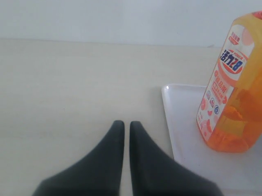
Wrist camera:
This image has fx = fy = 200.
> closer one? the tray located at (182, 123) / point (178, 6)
the tray located at (182, 123)
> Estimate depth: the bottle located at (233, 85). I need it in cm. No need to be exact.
27 cm
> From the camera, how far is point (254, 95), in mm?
264 mm
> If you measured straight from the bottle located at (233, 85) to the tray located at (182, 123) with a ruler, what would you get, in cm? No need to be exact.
15 cm
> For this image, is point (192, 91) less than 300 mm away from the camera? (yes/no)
no
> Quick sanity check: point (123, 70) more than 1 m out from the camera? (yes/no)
no
